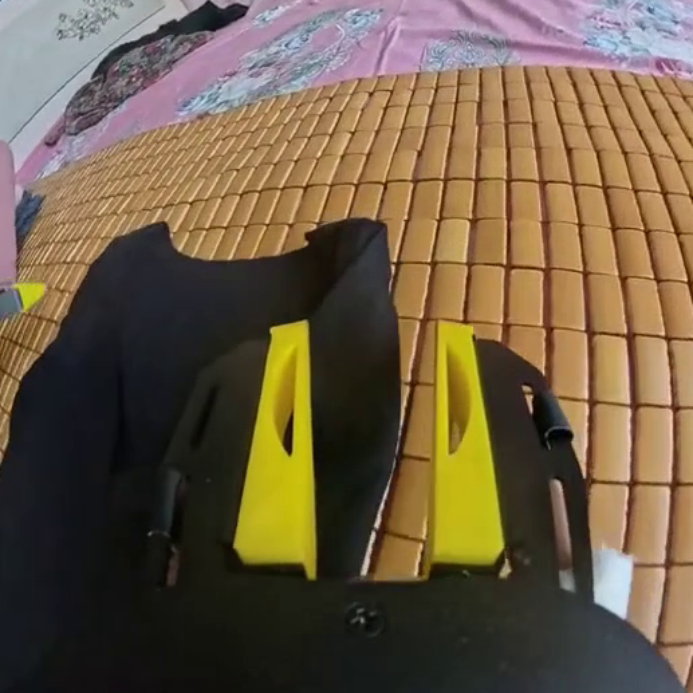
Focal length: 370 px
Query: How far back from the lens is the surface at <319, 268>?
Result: 26.6 cm
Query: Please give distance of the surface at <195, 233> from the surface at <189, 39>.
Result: 82.6 cm
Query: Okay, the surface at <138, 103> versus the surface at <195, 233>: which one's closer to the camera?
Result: the surface at <195, 233>
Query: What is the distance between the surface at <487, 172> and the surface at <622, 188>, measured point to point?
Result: 10.8 cm
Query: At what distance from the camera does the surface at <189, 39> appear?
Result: 73.2 cm
